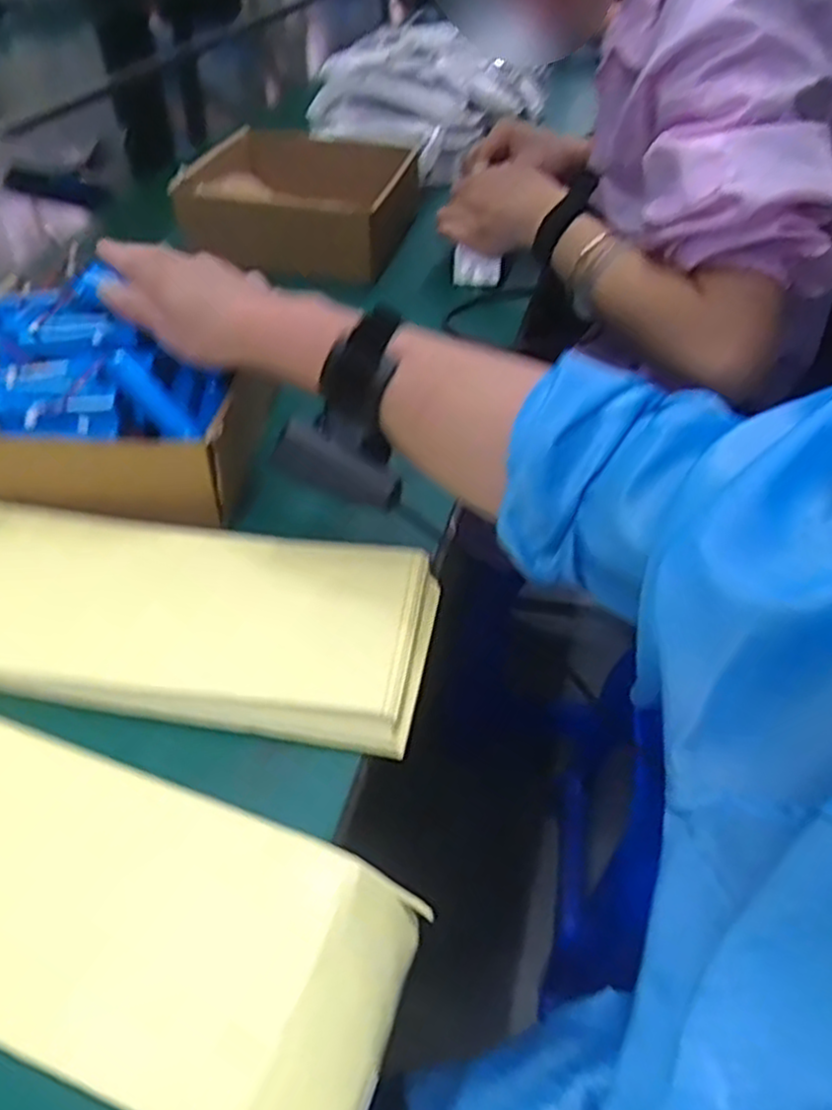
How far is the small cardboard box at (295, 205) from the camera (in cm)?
78.8
